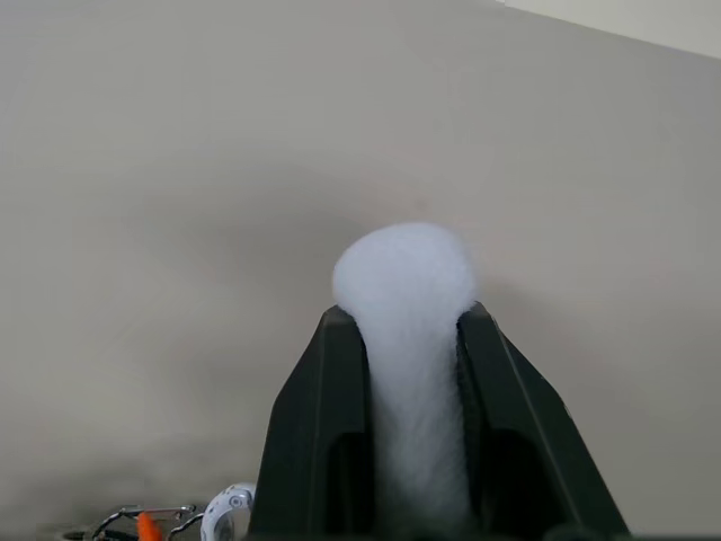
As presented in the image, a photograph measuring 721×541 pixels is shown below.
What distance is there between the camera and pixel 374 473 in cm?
6.3

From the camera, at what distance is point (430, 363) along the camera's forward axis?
7.0 centimetres

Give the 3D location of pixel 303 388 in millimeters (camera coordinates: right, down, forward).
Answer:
(-7, 17, 65)

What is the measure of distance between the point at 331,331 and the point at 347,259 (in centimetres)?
1.7

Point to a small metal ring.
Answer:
(230, 500)

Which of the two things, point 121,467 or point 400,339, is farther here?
point 121,467

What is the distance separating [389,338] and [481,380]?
1.6cm

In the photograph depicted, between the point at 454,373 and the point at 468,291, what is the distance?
0.017 meters

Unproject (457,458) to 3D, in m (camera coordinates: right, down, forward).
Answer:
(0.015, 0.028, 0.065)

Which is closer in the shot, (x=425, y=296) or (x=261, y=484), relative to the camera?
(x=261, y=484)

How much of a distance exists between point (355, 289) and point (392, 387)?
0.064 ft

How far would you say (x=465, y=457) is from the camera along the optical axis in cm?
6.5

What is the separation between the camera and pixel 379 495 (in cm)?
6.4

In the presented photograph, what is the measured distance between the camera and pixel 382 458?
0.065m

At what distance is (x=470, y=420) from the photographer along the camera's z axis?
2.47 inches

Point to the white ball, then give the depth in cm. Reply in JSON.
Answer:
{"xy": [404, 265], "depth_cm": 8.0}

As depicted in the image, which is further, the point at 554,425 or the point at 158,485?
the point at 158,485

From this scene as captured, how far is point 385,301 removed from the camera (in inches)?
2.99

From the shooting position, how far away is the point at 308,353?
0.074 meters
